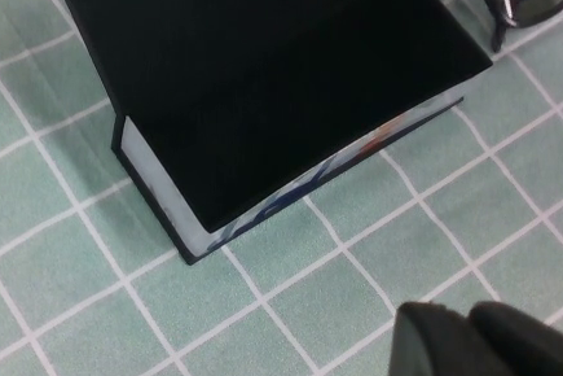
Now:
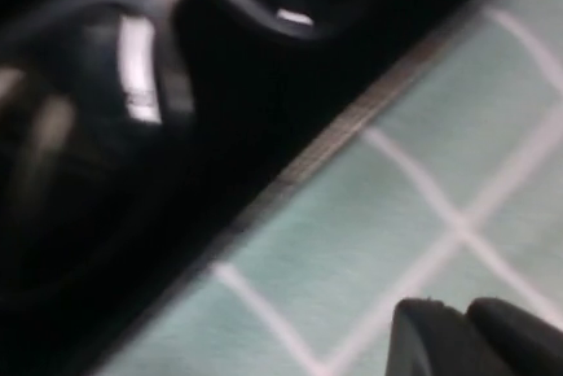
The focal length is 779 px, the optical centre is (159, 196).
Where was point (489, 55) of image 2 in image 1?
[446, 126]
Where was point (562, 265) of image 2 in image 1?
[465, 222]
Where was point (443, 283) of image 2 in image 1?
[406, 220]
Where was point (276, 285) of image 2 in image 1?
[329, 209]
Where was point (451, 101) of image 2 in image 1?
[423, 144]
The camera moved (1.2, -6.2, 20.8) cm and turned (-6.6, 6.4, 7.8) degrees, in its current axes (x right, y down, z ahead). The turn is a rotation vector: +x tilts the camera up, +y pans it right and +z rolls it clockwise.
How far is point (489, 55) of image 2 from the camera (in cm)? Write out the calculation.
Match in image 1: (446, 126)
Lens distortion: small
Without the rotation = (446, 126) rotated by (6.6, -6.4, -7.8) degrees = (338, 6)
Disparity in x = 338 − 489 = -151 px
Pixels from centre = 338 − 159 = 179 px
Depth = (focal length × move right − pixels from centre × move ahead) ÷ disparity = (779 × 1.2 − 179 × 20.8) ÷ (-151) = (934.8 − 3723.2) ÷ (-151) = -2788.4 ÷ (-151) = 18.5 cm
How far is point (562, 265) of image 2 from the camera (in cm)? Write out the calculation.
Match in image 1: (465, 222)
Lens distortion: small
Without the rotation = (465, 222) rotated by (6.6, -6.4, -7.8) degrees = (365, 98)
Disparity in x = 365 − 562 = -197 px
Pixels from centre = 365 − 159 = 206 px
Depth = (focal length × move right − pixels from centre × move ahead) ÷ disparity = (779 × 1.2 − 206 × 20.8) ÷ (-197) = (934.8 − 4284.8) ÷ (-197) = -3350 ÷ (-197) = 17.0 cm
